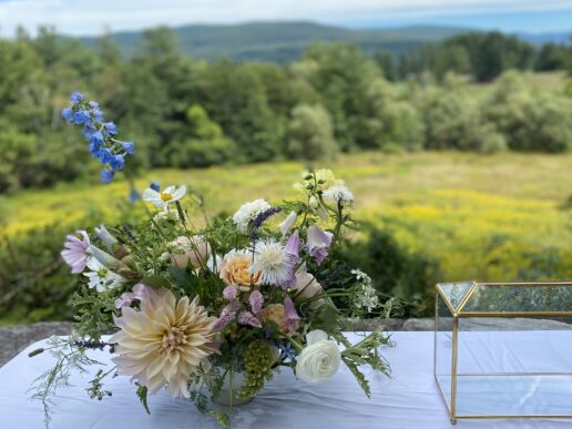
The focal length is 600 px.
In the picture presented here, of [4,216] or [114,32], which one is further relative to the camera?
[114,32]

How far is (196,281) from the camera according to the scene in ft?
3.34

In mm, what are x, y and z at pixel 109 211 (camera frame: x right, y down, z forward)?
(-1475, -27, 5135)

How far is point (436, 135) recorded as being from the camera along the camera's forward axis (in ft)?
42.5

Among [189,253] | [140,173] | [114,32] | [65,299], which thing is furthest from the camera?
[114,32]

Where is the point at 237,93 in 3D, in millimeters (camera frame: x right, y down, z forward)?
(-927, -2335, 11772)

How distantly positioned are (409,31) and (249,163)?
5.54m

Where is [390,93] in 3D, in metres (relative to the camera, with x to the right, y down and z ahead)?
(2.18, -2.51, 12.50)

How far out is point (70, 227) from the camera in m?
3.89

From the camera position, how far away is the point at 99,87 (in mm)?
10976

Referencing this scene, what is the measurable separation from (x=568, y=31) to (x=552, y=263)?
9.47 meters

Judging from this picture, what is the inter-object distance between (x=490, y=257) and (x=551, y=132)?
797cm

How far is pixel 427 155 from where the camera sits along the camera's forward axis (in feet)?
41.5

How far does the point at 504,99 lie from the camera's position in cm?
1301

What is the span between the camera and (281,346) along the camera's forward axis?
0.99 metres

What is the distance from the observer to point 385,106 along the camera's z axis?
1227 cm

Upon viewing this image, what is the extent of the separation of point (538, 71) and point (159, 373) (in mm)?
14107

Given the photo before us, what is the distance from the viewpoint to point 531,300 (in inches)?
43.1

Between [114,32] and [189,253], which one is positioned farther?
[114,32]

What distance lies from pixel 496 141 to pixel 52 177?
8.87 m

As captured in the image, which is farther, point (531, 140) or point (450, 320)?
point (531, 140)

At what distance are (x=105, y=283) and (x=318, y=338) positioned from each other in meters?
0.37

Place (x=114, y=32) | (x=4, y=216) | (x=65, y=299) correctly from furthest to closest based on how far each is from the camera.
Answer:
(x=114, y=32) > (x=4, y=216) > (x=65, y=299)
